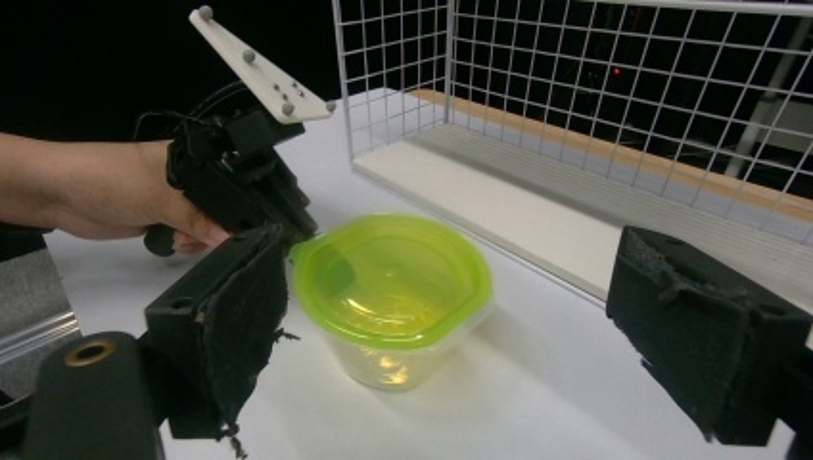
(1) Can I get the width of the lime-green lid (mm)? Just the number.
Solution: 104
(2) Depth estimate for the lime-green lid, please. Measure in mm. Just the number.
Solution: 237
